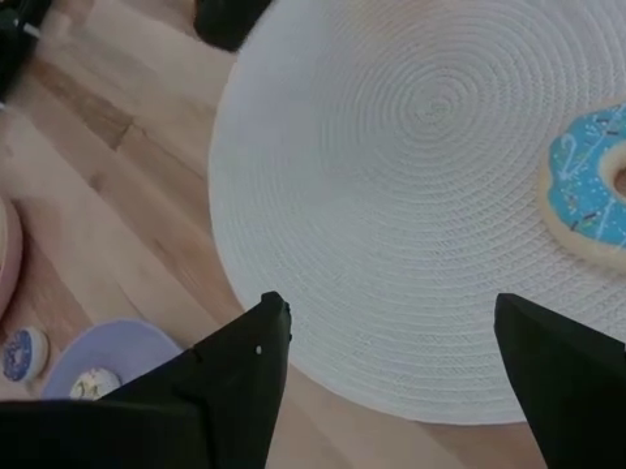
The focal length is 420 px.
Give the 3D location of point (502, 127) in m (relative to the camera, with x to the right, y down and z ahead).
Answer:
(0.107, -0.061, 0.229)

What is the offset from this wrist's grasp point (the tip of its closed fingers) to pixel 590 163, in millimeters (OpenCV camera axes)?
(101, -50, 68)

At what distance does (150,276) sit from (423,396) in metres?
0.244

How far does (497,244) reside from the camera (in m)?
0.218

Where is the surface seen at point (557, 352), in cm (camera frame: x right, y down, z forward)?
(4.6, 2.2, 7.5)

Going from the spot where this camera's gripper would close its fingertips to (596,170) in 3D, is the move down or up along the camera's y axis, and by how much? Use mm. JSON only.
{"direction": "up", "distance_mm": 47}

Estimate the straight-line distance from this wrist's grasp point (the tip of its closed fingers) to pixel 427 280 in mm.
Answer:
135

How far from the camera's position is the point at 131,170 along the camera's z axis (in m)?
0.413

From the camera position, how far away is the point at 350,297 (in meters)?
0.259

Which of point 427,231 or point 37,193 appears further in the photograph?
point 37,193

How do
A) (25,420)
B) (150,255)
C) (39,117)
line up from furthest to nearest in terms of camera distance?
1. (39,117)
2. (150,255)
3. (25,420)

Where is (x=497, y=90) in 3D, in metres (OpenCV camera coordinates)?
(0.107, -0.083, 0.236)

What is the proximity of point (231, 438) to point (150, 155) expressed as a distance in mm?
372

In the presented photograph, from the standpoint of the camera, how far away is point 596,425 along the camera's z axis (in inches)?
2.56

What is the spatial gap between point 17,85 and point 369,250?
567 millimetres

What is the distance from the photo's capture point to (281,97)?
328mm

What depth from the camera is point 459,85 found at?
9.82 inches

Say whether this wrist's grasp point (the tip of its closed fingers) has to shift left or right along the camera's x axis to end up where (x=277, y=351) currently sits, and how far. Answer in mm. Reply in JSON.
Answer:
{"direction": "left", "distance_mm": 29}

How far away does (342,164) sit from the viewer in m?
0.284

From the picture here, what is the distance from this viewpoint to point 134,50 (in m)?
0.457

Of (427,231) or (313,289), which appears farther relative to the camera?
(313,289)

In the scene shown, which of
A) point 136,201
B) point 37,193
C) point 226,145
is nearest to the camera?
point 226,145

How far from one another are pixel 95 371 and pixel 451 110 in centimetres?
32.4

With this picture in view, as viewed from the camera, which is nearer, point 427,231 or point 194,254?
point 427,231

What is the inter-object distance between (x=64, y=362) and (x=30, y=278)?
0.142m

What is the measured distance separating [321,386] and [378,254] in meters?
0.087

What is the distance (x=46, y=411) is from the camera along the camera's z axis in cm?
3.8
